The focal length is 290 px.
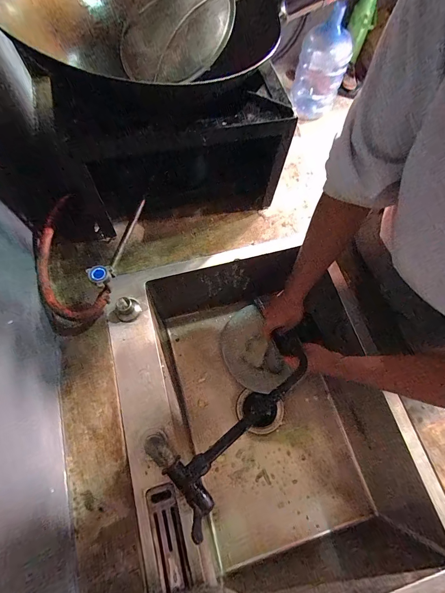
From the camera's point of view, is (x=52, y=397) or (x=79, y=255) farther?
(x=79, y=255)

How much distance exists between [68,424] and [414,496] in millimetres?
568

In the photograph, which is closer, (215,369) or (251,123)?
(251,123)

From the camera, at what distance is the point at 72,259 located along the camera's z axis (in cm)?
55.8

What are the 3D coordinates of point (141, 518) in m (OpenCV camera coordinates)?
(-0.117, 0.320, 0.406)

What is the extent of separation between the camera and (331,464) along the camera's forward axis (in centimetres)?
61.5

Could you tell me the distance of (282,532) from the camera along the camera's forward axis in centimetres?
56.3

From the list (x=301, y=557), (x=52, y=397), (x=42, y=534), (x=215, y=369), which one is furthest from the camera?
(x=215, y=369)

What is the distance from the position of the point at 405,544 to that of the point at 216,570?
1.103 ft

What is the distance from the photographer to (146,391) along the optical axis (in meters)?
0.474

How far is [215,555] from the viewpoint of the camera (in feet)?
1.765

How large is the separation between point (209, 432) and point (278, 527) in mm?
227

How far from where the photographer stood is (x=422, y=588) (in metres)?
0.376

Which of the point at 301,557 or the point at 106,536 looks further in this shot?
the point at 301,557

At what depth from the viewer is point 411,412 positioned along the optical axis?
0.471 metres

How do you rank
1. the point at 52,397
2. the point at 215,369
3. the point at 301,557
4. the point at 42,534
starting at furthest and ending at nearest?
the point at 215,369
the point at 301,557
the point at 52,397
the point at 42,534

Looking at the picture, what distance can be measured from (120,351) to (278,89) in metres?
0.495

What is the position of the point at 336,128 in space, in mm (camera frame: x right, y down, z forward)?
(662, -969, 1754)

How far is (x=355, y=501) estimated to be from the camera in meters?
0.578

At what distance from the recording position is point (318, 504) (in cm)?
58.3

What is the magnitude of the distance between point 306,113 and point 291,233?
1.486 meters

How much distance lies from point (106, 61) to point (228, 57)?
204 millimetres

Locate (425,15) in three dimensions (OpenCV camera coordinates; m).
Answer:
(0.153, -0.210, 0.230)
